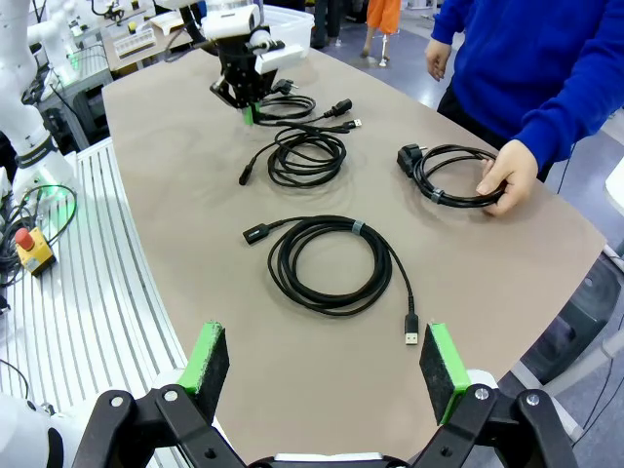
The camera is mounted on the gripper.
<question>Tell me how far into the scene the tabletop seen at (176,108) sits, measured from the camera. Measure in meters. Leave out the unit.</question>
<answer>0.732</answer>
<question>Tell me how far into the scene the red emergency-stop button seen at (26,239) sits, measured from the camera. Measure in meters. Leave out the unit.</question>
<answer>0.581</answer>
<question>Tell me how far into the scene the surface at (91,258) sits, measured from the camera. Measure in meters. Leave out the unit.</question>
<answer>0.650</answer>
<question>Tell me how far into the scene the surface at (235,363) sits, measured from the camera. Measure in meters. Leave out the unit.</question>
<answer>0.356</answer>
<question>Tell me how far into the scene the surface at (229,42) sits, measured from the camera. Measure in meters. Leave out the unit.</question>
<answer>0.448</answer>
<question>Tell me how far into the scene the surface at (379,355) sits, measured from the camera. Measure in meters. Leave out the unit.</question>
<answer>0.355</answer>
